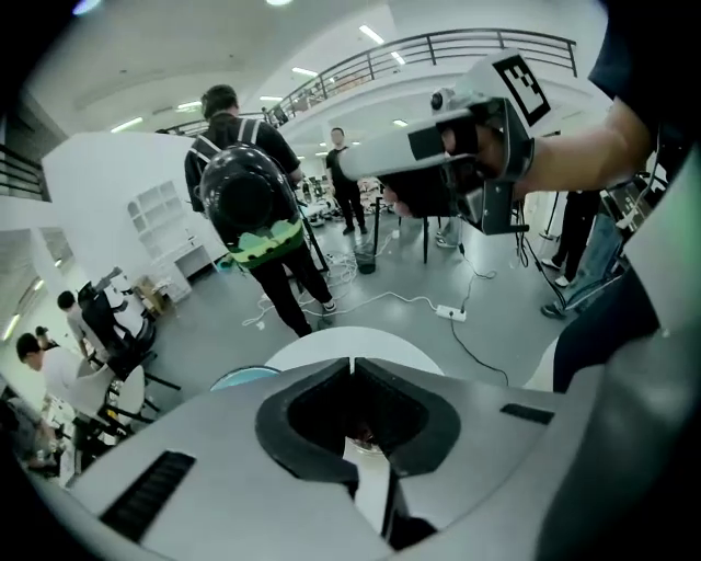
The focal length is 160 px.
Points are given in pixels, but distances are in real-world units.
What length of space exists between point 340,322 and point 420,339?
0.707 metres

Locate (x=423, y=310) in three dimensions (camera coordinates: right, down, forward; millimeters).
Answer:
(655, 296, 1407)

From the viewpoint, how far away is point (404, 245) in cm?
229.5

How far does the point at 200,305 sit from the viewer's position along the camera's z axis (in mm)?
2196

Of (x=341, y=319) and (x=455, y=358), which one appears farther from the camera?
(x=341, y=319)

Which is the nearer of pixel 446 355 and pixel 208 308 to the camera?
pixel 446 355

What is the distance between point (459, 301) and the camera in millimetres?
1380

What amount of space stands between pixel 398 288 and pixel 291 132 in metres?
6.159

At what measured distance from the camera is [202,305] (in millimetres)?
2191

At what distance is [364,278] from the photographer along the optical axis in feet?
6.280

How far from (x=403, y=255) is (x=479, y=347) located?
4.575ft

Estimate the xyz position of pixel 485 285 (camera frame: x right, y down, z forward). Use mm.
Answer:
(1407, 79, 1446)

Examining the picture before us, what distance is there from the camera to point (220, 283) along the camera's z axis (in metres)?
2.667

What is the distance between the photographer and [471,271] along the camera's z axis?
1637 mm

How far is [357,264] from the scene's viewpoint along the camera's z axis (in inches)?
79.25

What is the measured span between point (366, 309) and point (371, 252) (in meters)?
0.761

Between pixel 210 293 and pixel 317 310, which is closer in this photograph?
pixel 317 310
